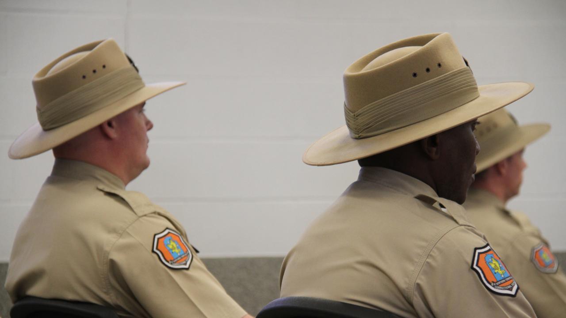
<question>Actual length of the hat brim near (414, 131), please. [m]</question>
<answer>0.37 m</answer>
<question>Need depth of the khaki uniform shirt near (398, 255) from the camera. [m]</question>
<answer>1.34 m</answer>
<question>how long is the wide-brimmed hat near (408, 99)
[m]</question>
<answer>0.37 m</answer>
<question>Please tell me how long the hat band near (413, 104) is. [m]</question>
<answer>0.21 m</answer>
<question>From this vantage point, how far off is the man wearing hat near (407, 191) in m?</question>
<answer>1.43 m</answer>
<question>I want to know how far the hat band near (413, 104) is from the camera. [m]</question>
<answer>1.45 m</answer>
<question>What depth would a depth sensor at the camera report for the wide-brimmed hat near (408, 99) in m?</question>
<answer>1.45 m</answer>
